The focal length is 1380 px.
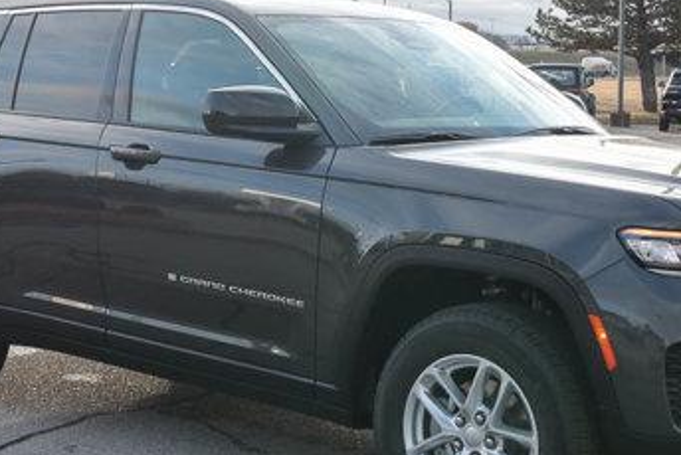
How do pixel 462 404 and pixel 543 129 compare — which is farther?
pixel 543 129

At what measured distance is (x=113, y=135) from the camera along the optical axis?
5.27m

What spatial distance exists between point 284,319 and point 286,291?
0.10 metres

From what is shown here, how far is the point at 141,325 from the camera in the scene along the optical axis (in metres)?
5.19

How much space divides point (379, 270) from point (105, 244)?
1364 mm

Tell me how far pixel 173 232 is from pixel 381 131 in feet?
2.89

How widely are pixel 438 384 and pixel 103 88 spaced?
196 centimetres

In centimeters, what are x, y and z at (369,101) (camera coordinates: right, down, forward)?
(10, -44, 481)

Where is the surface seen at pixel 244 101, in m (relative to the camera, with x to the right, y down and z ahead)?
(-0.31, -0.41, 4.50)

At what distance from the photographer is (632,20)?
169ft

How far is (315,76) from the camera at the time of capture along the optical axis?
15.8ft

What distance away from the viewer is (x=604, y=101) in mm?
60678

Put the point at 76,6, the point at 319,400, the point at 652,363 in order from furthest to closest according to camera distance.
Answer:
the point at 76,6
the point at 319,400
the point at 652,363

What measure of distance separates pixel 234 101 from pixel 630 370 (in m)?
1.57

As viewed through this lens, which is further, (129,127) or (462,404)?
(129,127)

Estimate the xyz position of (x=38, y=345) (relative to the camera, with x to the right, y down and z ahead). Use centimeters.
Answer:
(-124, 49, 572)

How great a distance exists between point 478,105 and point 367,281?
3.59ft

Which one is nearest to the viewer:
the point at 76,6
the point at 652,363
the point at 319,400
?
the point at 652,363

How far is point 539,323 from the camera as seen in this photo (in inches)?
162

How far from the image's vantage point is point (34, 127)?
5.63m

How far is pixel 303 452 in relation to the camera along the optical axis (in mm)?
5437

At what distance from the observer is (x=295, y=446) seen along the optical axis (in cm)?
552

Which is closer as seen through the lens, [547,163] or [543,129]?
[547,163]
